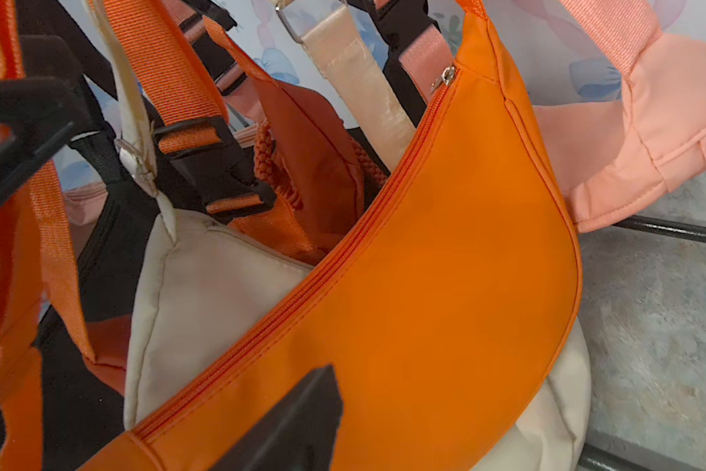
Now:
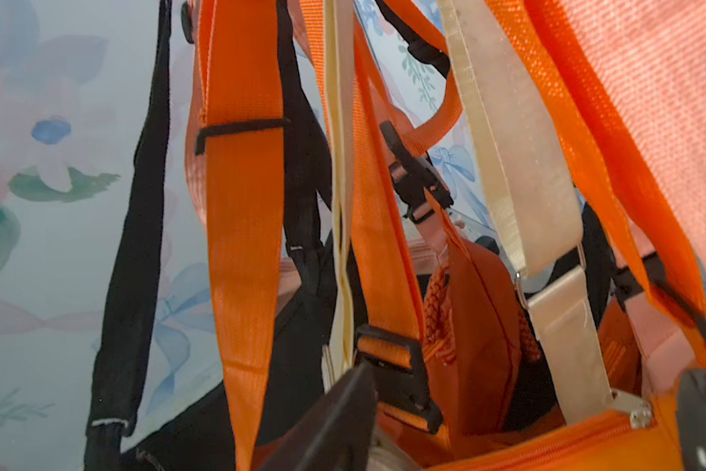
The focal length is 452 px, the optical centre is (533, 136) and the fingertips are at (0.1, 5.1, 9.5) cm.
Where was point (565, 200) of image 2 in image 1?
out of view
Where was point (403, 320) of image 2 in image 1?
[201, 104]
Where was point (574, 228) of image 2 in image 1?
out of view
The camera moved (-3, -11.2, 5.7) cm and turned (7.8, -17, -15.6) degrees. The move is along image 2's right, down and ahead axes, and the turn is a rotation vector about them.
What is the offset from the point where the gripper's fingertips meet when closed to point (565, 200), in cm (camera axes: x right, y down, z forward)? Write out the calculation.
In image 1: out of view, so can't triangulate
Depth by eye ≈ 19.2 cm
Right of the camera ≈ 1.4 cm
Down from the camera ≈ 2.5 cm
From the fingertips = (right, down, depth) - fingertips = (1.4, 2.5, 19.2) - (0.1, 5.1, 9.5) = (1.3, -2.6, 9.7) cm
If I closed now, would that point be between the fingertips? no
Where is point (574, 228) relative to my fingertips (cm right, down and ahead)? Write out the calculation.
In image 1: out of view, so can't triangulate
Depth by eye ≈ 19.8 cm
Right of the camera ≈ 1.8 cm
Down from the camera ≈ 3.8 cm
From the fingertips = (right, down, depth) - fingertips = (1.8, 3.8, 19.8) - (0.1, 5.1, 9.5) = (1.7, -1.3, 10.3) cm
If I closed now, would that point be between the fingertips? no
